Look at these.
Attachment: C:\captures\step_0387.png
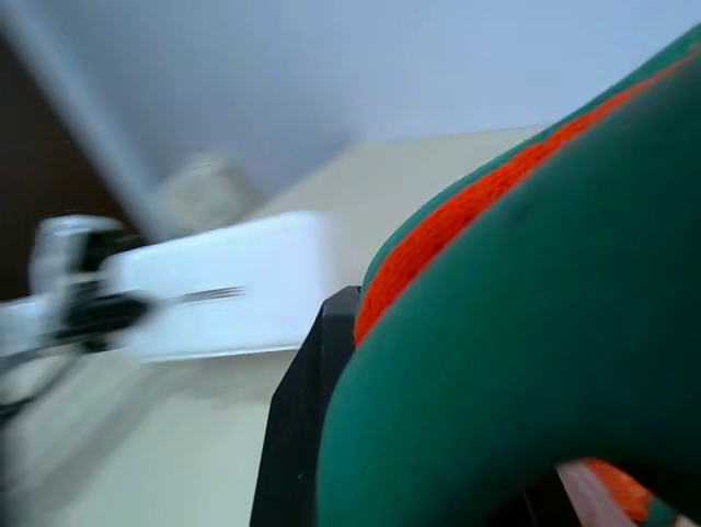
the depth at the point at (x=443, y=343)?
5.9 cm

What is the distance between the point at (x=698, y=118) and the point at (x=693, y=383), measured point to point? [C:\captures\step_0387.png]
3.3 cm

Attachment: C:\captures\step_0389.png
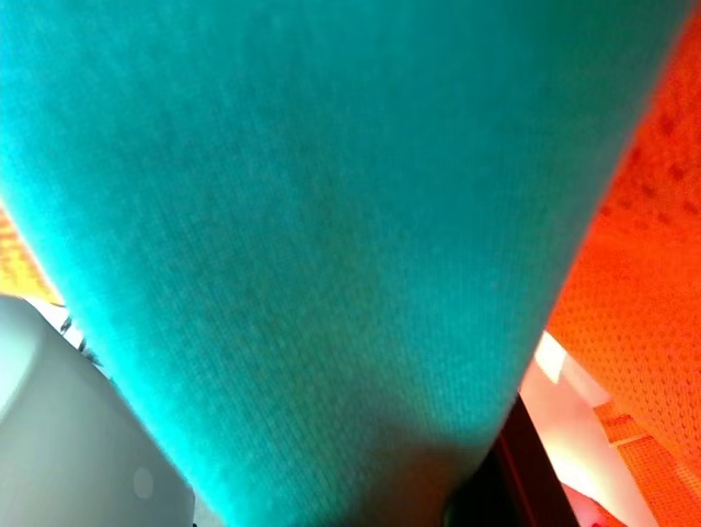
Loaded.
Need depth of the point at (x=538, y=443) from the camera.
6.5 cm

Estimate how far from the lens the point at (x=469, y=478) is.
6.3 cm

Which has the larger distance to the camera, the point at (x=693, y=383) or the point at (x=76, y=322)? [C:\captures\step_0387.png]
the point at (x=76, y=322)

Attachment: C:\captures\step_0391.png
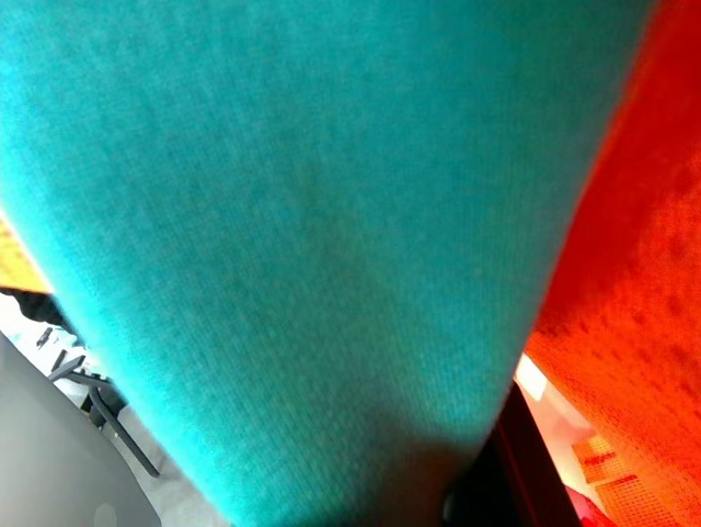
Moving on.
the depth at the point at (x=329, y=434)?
5.5 cm

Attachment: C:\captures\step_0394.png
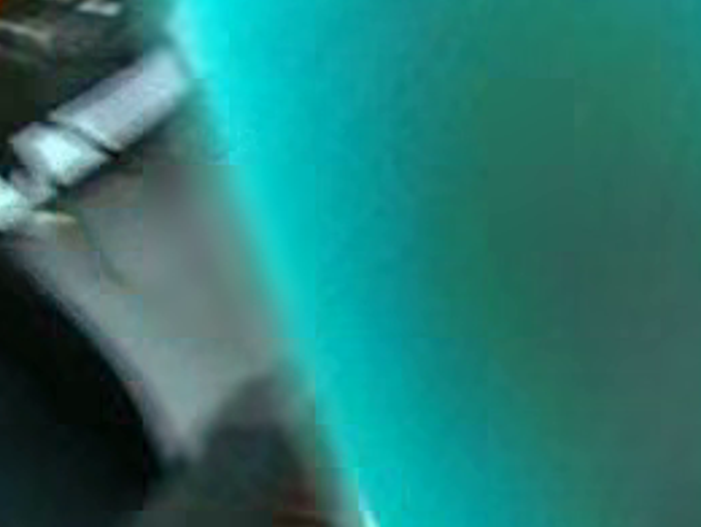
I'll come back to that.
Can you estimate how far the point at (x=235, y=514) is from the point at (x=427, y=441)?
2.1 cm

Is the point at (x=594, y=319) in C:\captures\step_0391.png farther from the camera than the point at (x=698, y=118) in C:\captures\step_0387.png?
yep

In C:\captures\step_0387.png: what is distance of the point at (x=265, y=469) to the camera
6.5 cm

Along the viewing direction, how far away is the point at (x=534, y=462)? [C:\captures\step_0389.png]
6.3 cm

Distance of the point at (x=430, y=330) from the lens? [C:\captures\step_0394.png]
5.4 cm

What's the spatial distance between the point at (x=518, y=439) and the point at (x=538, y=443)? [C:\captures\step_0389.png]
0.3 cm

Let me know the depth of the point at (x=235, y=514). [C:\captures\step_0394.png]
7.2 cm

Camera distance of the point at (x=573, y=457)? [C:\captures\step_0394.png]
5.8 cm

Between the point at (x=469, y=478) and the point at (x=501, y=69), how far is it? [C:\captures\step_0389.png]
5.5 cm

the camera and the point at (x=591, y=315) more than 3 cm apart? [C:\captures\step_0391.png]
yep

